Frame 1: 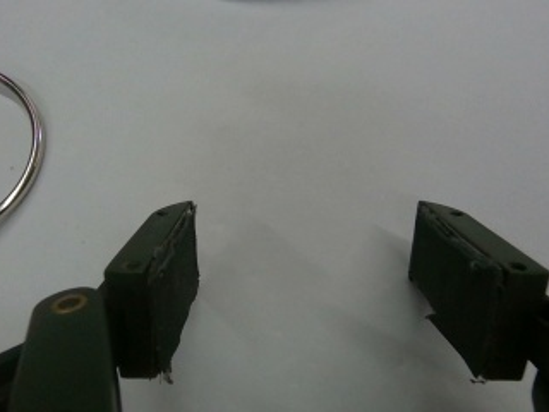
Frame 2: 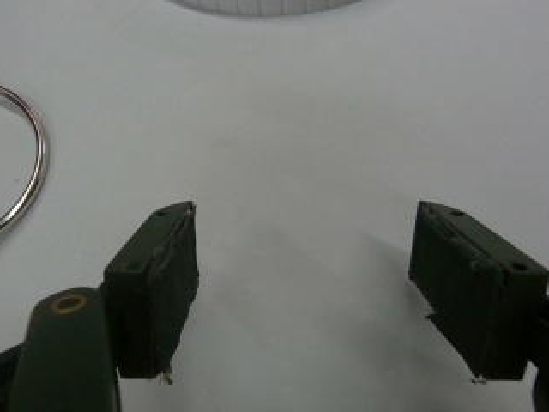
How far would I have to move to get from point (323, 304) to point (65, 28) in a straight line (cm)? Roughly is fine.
17cm

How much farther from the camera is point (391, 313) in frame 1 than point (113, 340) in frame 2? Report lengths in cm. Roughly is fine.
4cm

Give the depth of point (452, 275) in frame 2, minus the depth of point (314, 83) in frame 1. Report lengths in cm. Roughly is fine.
-7cm

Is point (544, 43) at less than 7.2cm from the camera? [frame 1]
no

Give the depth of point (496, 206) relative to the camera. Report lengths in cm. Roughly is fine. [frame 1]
12cm

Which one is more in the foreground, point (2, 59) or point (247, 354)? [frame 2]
point (247, 354)

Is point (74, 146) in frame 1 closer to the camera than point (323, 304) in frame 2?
no

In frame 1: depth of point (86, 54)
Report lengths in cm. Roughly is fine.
16cm

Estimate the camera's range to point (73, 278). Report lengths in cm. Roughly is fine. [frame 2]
12cm

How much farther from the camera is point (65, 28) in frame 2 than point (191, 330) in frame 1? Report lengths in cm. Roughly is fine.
7cm

